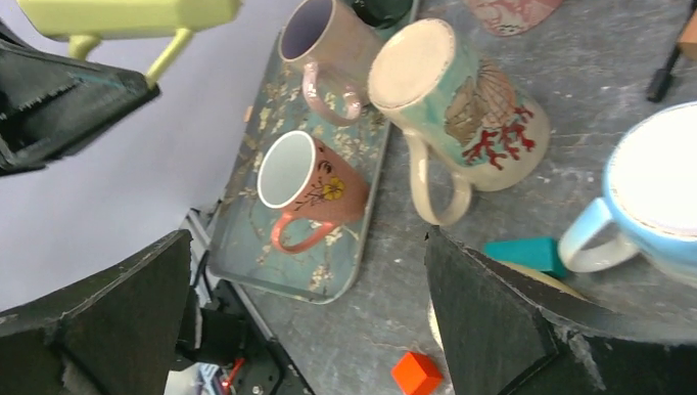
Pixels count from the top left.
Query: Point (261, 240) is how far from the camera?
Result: Roughly 23.4in.
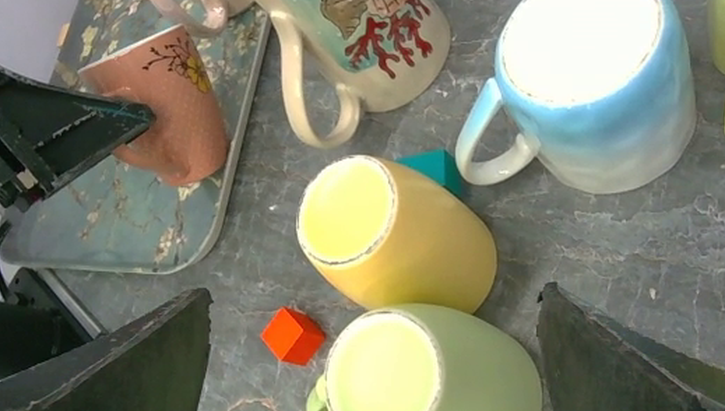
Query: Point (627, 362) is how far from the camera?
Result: Roughly 3.7in.
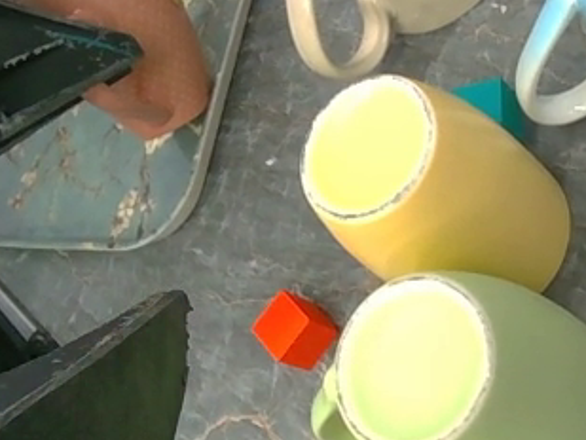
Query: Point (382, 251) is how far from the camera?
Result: Roughly 11.4in.
